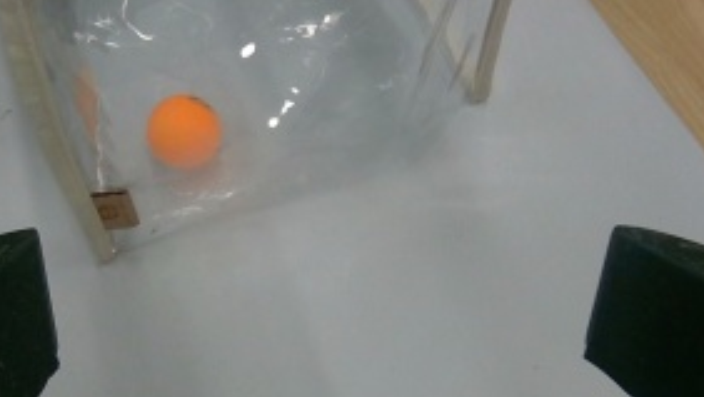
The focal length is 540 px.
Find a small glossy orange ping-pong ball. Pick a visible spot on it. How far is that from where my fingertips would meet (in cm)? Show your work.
Where the fingertips would meet: at (324, 288), depth ≈ 11.2 cm
Small glossy orange ping-pong ball: at (183, 128), depth ≈ 30.6 cm
Forward = object depth − fingertip depth = 30.6 − 11.2 = 19.4 cm
Right of the fingertips ≈ -6.4 cm
Down from the fingertips ≈ -7.9 cm
Straight-line distance = √(forward² + right² + down²) = √(19.4² + (-6.4)² + (-7.9)²) = 21.9 cm
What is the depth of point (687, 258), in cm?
7.4
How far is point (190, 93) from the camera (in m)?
0.333
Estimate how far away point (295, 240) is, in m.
0.298
